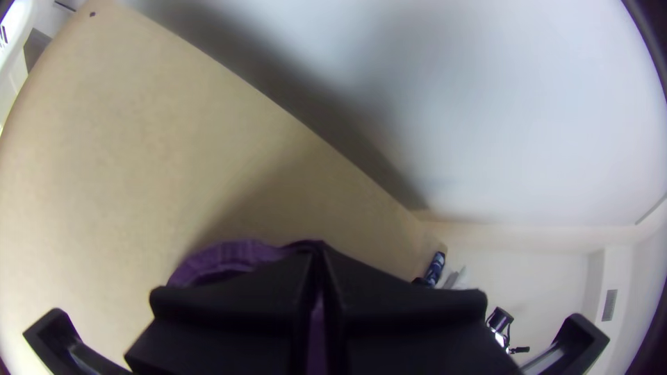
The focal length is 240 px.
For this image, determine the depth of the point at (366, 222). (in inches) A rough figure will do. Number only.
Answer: 16
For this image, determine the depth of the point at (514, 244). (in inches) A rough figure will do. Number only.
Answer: 46
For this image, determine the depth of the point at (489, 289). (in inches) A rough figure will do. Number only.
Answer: 56
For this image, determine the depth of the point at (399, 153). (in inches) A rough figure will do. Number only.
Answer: 25
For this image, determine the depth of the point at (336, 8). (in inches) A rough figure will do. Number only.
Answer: 11
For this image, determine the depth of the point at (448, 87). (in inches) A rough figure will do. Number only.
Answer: 14
